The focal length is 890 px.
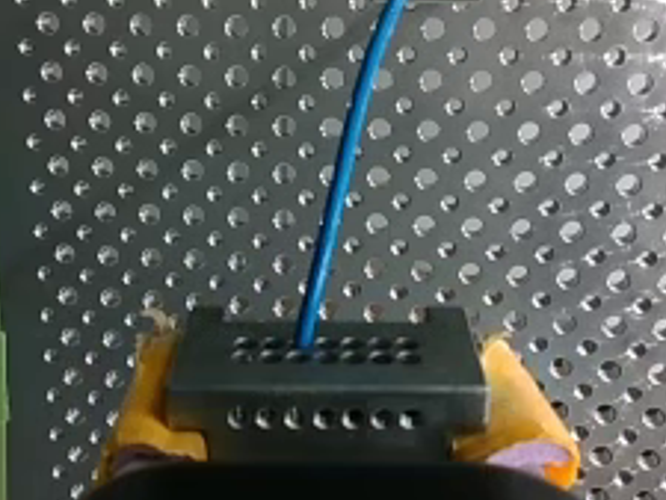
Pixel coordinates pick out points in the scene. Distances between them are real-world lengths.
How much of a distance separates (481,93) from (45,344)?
0.23 metres

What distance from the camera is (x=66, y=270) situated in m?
0.40

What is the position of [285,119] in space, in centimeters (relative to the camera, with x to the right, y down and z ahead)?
(-2.0, -5.4, 37.0)

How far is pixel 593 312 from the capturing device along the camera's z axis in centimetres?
37.7

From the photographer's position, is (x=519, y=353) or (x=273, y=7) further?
(x=519, y=353)

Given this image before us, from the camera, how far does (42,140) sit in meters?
0.38

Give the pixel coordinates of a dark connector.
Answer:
(327,383)

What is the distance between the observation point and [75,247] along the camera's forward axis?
39.6 centimetres

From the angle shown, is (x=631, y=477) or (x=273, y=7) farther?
(x=631, y=477)

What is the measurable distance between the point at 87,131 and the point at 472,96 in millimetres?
163

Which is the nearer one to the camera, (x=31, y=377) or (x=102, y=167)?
(x=102, y=167)

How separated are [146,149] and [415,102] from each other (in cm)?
11.6

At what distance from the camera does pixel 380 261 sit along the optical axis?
0.38m

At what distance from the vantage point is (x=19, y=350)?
41.3 centimetres

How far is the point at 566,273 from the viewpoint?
37.4 centimetres

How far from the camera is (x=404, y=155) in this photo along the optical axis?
0.37 m

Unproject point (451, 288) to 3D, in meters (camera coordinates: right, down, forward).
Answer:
(0.051, 0.016, 0.381)

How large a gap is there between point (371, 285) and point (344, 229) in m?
0.03
